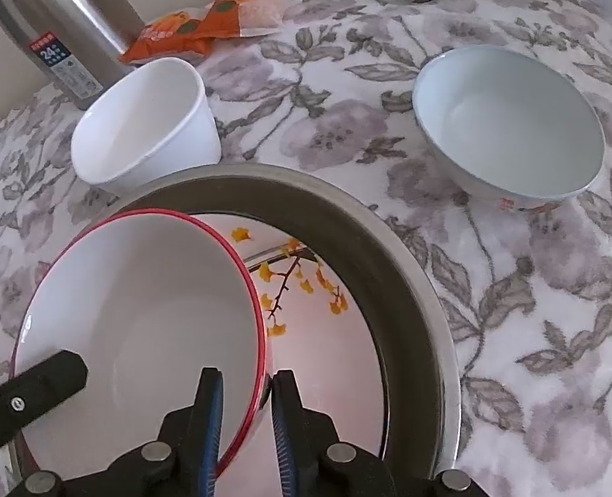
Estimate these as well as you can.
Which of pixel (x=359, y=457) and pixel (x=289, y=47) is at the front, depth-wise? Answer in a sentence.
Pixel (x=359, y=457) is closest.
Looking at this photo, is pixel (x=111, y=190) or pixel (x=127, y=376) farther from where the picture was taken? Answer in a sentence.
Pixel (x=111, y=190), it's more distant.
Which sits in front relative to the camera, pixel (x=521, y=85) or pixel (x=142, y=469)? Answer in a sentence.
It's pixel (x=142, y=469).
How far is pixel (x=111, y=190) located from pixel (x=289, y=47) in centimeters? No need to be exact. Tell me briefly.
About 21 centimeters apart.
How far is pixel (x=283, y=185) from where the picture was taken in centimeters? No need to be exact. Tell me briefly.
Around 17 centimeters.
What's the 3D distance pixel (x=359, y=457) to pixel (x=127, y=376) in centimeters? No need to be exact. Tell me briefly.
Around 13 centimeters, point to point.
